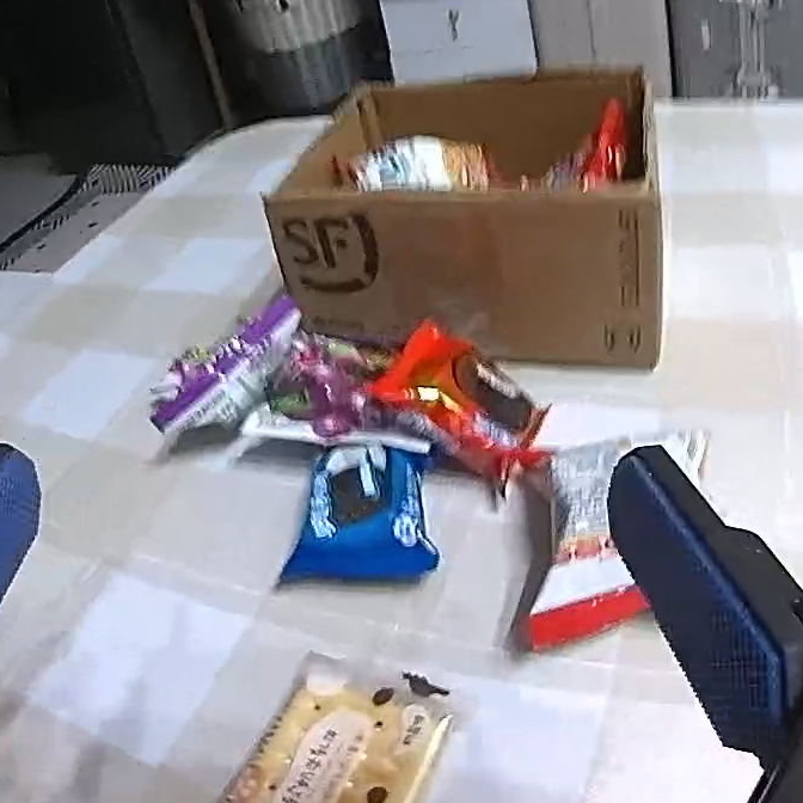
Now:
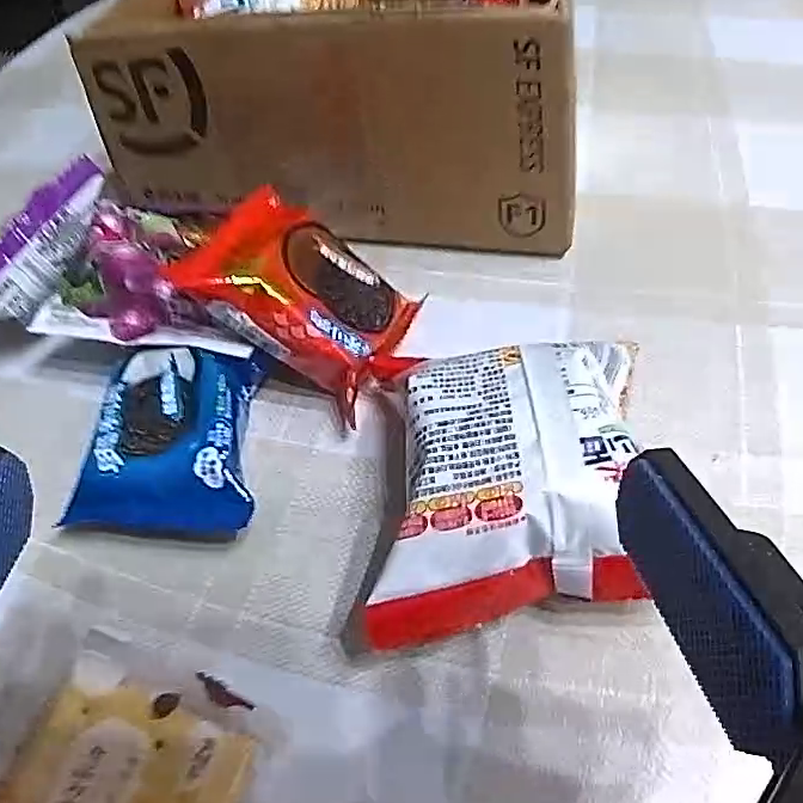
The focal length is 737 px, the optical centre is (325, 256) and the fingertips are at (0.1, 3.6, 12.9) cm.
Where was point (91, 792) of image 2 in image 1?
[326, 764]
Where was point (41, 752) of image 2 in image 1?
[283, 739]
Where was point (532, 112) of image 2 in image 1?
[631, 264]
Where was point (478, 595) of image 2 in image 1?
[609, 603]
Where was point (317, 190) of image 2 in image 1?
[463, 321]
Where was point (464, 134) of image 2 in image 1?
[578, 280]
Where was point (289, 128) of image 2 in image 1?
[442, 275]
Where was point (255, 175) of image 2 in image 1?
[414, 309]
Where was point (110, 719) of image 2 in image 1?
[339, 710]
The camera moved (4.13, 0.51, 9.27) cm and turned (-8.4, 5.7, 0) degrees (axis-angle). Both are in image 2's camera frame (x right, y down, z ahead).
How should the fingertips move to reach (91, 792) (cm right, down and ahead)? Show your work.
In image 1: (326, 764)
Lens distortion: too large to triangulate
Estimated depth ≈ 15.3 cm
Right of the camera ≈ -6.3 cm
Down from the camera ≈ 14.5 cm
Offset = (right, down, depth) − fingertips = (-6.3, 14.5, 15.3) − (0.1, 3.6, 12.9) = (-6.4, 10.9, 2.4) cm
Is that point where the fingertips would close? no
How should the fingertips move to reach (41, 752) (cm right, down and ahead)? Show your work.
In image 1: (283, 739)
Lens distortion: too large to triangulate
Estimated depth ≈ 16.4 cm
Right of the camera ≈ -8.1 cm
Down from the camera ≈ 14.2 cm
Offset = (right, down, depth) − fingertips = (-8.1, 14.2, 16.4) − (0.1, 3.6, 12.9) = (-8.2, 10.6, 3.5) cm
Is that point where the fingertips would close? no
